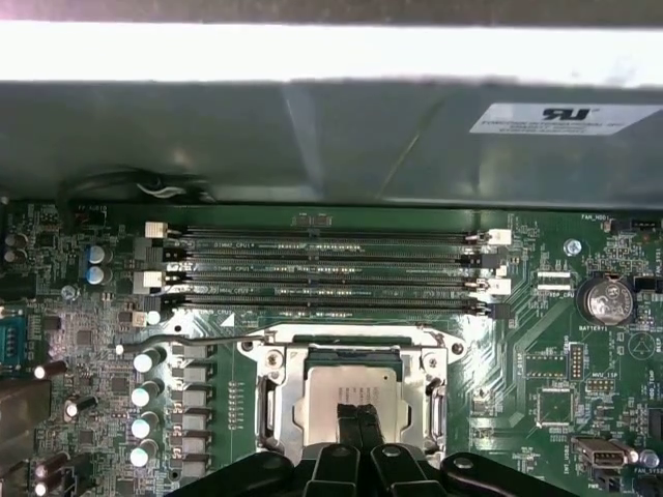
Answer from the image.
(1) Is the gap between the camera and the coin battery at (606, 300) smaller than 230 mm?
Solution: yes
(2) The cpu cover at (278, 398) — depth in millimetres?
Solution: roughly 177 mm
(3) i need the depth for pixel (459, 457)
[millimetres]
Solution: roughly 108 mm
